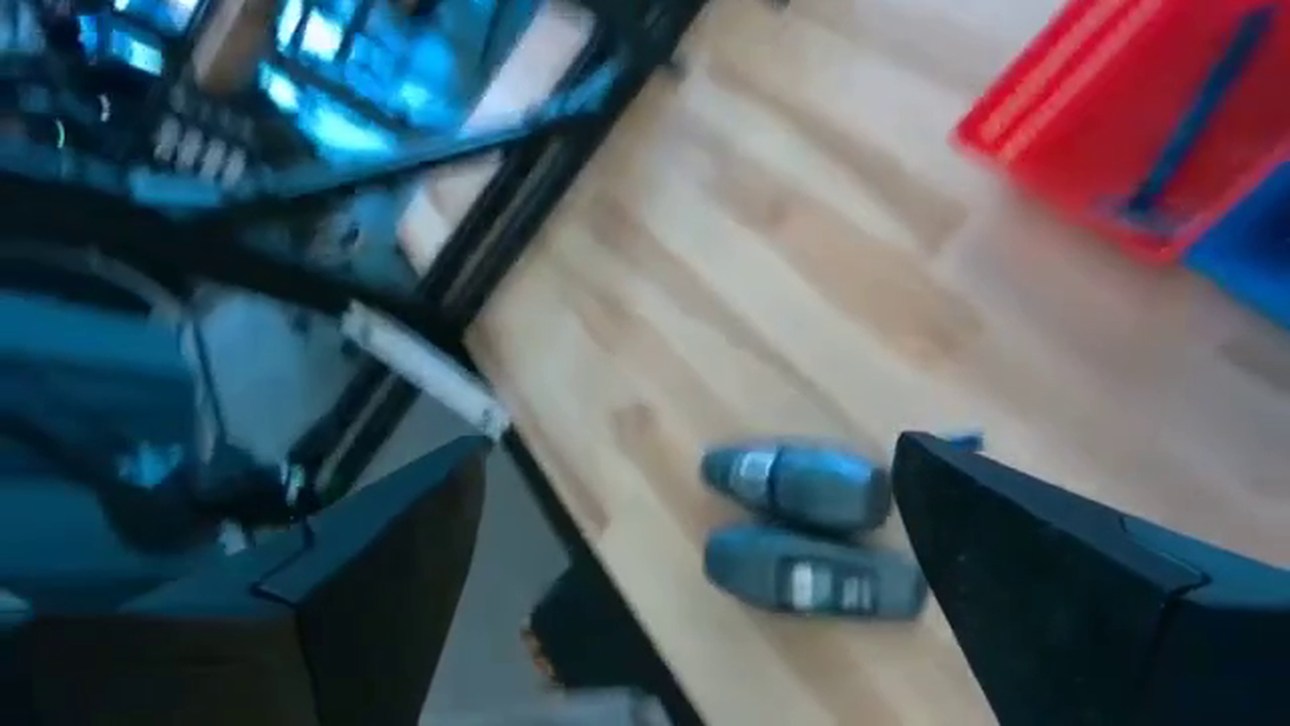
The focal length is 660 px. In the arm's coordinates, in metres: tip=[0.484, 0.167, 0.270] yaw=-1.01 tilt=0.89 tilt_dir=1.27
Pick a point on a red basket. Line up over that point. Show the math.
Red basket: pixel (1073, 122)
Where the gripper would land: (1021, 520)
Offset right in the image ≈ 0.051 m
Offset up in the image ≈ 0.200 m
Image right, in the arm's axes = (cos(yaw), sin(yaw)) = (cos(-1.01), sin(-1.01)) = (0.532, -0.847)
Image up, in the arm's axes = (-sin(yaw), cos(yaw)) = (0.847, 0.532)
Move = offset right × image right + offset up × image up = 0.051 × (0.532, -0.847) + 0.200 × (0.847, 0.532) = (0.197, 0.063) m
Target = tip + move = (0.484, 0.167) + (0.197, 0.063) = (0.681, 0.230) m
Length of the move = √(0.197² + 0.063²) = 0.207 m
Lined up to begin with (within 0.02 m)? 0.207 ≥ 0.02, so no
